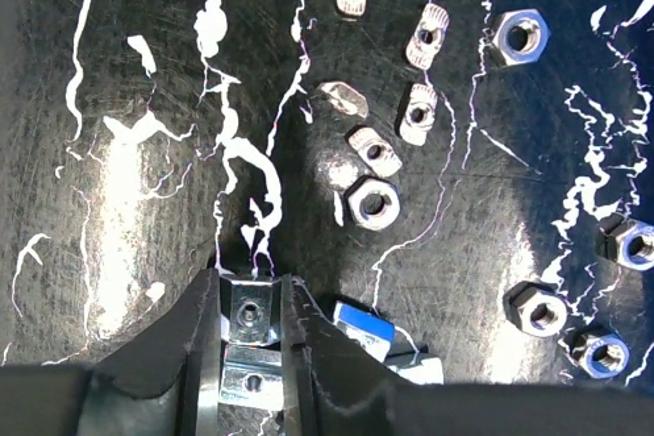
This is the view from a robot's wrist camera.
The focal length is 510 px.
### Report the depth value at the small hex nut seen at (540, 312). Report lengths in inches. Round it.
~6 inches

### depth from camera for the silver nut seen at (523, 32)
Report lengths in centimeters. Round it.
~14 centimeters

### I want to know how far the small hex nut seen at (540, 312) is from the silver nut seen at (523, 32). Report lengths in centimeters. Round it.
~8 centimeters

